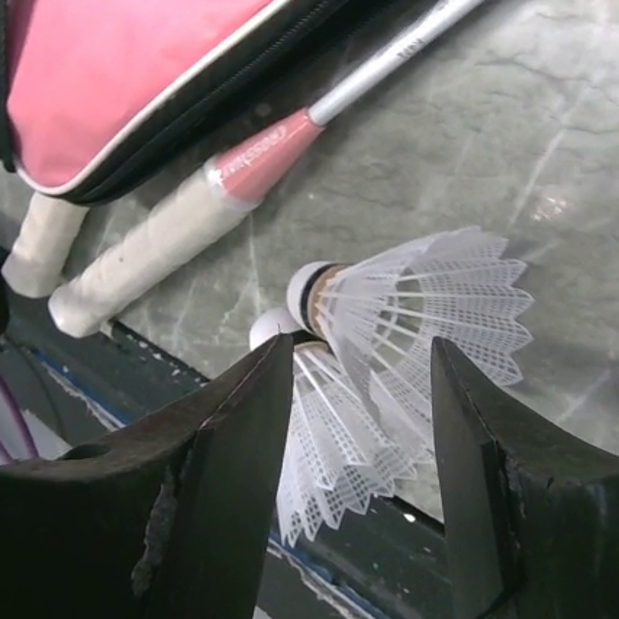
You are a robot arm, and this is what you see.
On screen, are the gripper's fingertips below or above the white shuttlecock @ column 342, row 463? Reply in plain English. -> The gripper's fingertips appear above the white shuttlecock @ column 342, row 463 in the image.
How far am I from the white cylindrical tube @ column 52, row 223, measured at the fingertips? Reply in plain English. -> Distance is 22.0 centimetres.
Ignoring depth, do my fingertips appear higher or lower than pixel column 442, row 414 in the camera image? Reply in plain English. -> In the camera image, the fingertips appear higher than pixel column 442, row 414.
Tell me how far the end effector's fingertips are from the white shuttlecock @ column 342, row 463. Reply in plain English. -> 4.1 centimetres from the fingertips.
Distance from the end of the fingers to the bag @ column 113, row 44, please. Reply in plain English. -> Something like 14.0 centimetres.
